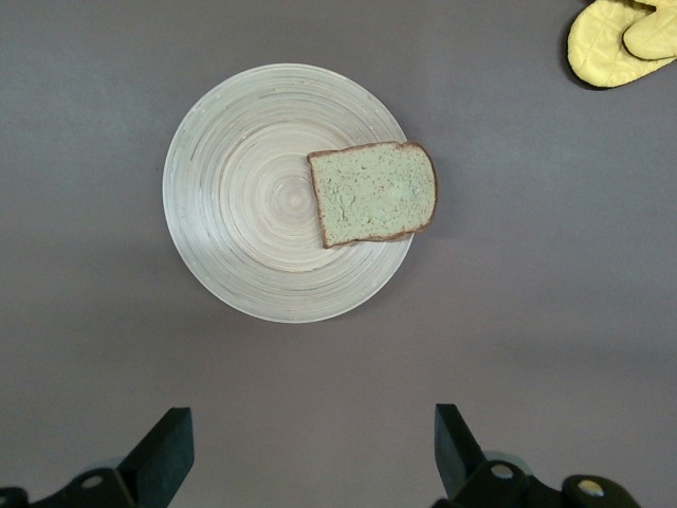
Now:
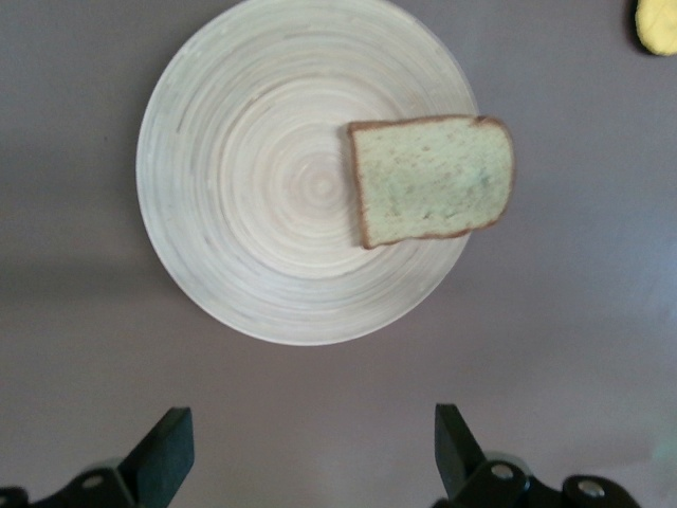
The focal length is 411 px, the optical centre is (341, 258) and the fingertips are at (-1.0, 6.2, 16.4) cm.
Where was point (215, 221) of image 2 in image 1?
[215, 221]
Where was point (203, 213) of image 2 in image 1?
[207, 215]
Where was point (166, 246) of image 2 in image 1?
[179, 234]
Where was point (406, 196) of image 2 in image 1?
[352, 205]
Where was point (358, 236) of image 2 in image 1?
[321, 239]
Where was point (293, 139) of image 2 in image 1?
[271, 165]
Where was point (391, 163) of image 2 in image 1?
[339, 180]
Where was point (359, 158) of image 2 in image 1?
[315, 177]
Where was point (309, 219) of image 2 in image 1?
[285, 225]
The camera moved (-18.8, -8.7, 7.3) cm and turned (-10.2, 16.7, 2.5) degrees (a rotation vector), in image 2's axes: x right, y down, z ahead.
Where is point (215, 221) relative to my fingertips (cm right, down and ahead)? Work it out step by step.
Same point in image 1: (215, 221)
Lens distortion: small
Without the rotation = (215, 221) rotated by (10.2, -16.7, -2.5) degrees = (55, 143)
Shift in x = 55 - 215 = -160 px
Pixels from centre = 55 - 341 = -286 px
Depth = (focal length * move right - pixels from centre * move ahead) / shift = (411 * (-18.8) - (-286) * 7.3) / (-160) = (-7726.8 - (-2087.8)) / (-160) = -5639 / (-160) = 35.2 cm
Right of the camera = (x - centre x) * depth / focal length = (215 - 341) * 35.2 / 411 = -10.8 cm
Down from the camera = (y - centre y) * depth / focal length = (221 - 258) * 35.2 / 411 = -3.2 cm
From the fingertips = (right, down, depth) - fingertips = (-10.8, -3.2, 35.2) - (-1.0, 6.2, 16.4) = (-9.8, -9.4, 18.8) cm
Between the fingers? no
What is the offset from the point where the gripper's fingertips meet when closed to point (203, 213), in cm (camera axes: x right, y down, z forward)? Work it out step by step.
Same point in image 1: (207, 215)
Lens distortion: small
Without the rotation = (207, 215) rotated by (10.2, -16.7, -2.5) degrees = (43, 135)
Shift in x = 43 - 203 = -160 px
Pixels from centre = 43 - 341 = -298 px
Depth = (focal length * move right - pixels from centre * move ahead) / shift = (411 * (-18.8) - (-298) * 7.3) / (-160) = (-7726.8 - (-2175.4)) / (-160) = -5551.4 / (-160) = 34.7 cm
Right of the camera = (x - centre x) * depth / focal length = (203 - 341) * 34.7 / 411 = -11.7 cm
Down from the camera = (y - centre y) * depth / focal length = (213 - 258) * 34.7 / 411 = -3.8 cm
From the fingertips = (right, down, depth) - fingertips = (-11.7, -3.8, 34.7) - (-1.0, 6.2, 16.4) = (-10.7, -10.0, 18.3) cm
Between the fingers? no
